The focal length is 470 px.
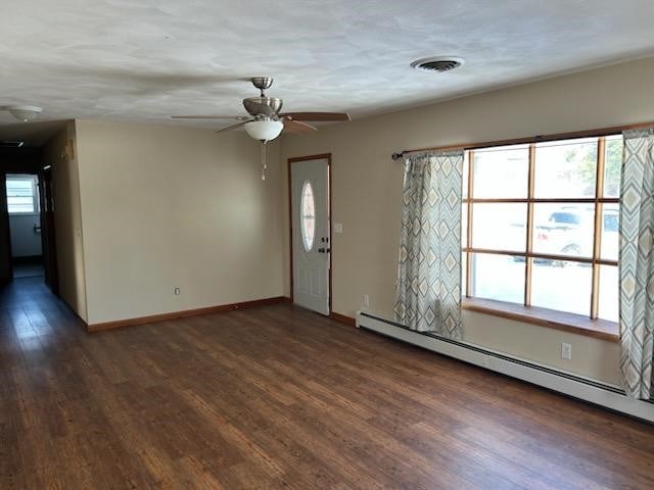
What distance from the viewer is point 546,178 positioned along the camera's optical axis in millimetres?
3912

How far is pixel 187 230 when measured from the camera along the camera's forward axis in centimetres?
603

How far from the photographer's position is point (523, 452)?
284 centimetres

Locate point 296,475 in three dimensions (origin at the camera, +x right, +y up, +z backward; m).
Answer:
(-0.17, -1.29, -2.64)

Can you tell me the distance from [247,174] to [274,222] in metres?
0.79

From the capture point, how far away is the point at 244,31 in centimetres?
241

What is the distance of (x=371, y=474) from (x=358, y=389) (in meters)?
1.15

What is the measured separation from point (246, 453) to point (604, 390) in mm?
2488

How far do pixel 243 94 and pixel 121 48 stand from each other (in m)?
1.35

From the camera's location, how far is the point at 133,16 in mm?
2176

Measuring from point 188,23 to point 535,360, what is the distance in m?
3.44

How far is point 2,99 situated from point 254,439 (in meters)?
3.43

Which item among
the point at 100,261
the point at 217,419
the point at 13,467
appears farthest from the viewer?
the point at 100,261

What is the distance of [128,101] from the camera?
4.16 meters

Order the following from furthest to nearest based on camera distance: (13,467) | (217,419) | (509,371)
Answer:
(509,371) > (217,419) > (13,467)

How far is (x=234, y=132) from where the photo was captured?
6297 millimetres

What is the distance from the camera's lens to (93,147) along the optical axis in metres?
5.32

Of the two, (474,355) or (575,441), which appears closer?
(575,441)

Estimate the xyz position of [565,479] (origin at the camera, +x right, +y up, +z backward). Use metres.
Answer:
(1.30, -1.28, -2.57)

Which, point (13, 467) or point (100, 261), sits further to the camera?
point (100, 261)

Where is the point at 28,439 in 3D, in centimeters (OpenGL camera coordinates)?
(-194, -126, -306)

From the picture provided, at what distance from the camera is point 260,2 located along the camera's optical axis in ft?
6.75

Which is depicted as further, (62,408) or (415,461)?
(62,408)
